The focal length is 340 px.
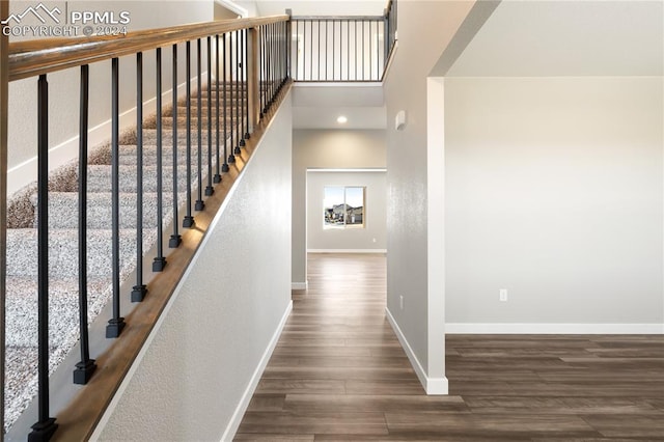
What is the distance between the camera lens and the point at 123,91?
114 inches

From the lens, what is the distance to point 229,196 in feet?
5.66

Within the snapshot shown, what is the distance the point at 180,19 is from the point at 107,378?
13.8ft

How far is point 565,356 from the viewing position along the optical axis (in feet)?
9.88

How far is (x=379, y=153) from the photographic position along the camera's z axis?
593cm

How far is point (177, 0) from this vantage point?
12.5 ft

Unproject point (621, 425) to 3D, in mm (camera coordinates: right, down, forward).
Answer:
(1724, 1219, 2029)

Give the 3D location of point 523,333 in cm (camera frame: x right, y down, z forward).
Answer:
(199, 117, 355)

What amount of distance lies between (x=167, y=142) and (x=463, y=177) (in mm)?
2801

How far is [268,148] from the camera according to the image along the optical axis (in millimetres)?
2719

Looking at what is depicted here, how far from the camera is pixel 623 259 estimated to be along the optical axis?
353cm

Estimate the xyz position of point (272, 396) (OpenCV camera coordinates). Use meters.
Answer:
(-0.40, 1.17, 2.27)

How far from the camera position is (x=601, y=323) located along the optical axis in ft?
11.7

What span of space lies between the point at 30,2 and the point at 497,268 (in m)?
4.23

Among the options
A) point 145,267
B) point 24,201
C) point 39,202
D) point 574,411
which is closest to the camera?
point 39,202

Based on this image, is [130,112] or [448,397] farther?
[130,112]

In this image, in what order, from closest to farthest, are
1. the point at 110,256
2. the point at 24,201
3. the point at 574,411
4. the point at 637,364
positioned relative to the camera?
the point at 110,256
the point at 24,201
the point at 574,411
the point at 637,364

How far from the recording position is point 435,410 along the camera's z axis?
7.08 ft

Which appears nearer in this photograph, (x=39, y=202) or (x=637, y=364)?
(x=39, y=202)

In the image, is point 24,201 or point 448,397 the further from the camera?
point 448,397

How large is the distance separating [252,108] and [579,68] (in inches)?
122

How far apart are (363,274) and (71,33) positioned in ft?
18.8

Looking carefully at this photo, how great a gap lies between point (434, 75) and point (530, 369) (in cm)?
240
